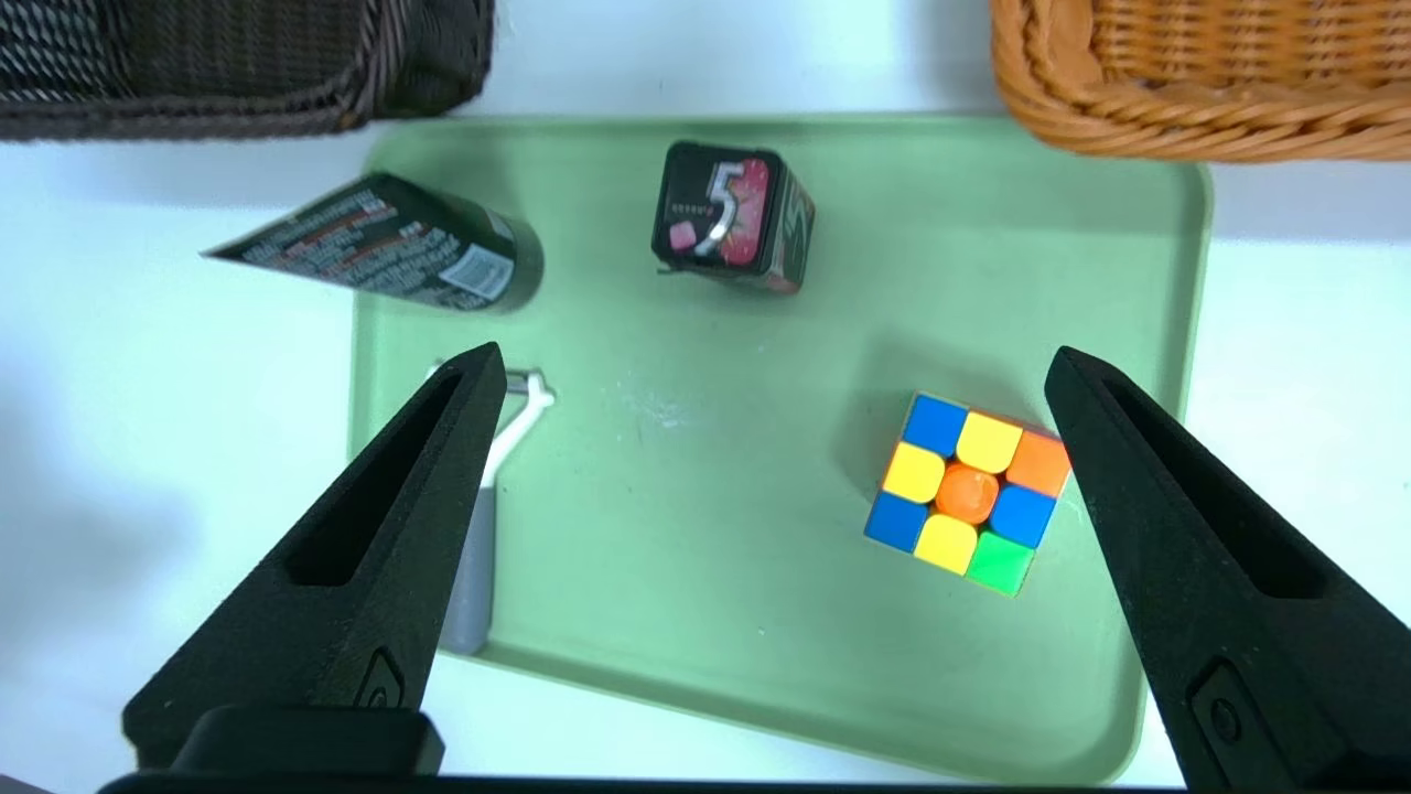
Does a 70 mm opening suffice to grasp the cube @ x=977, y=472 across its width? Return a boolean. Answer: true
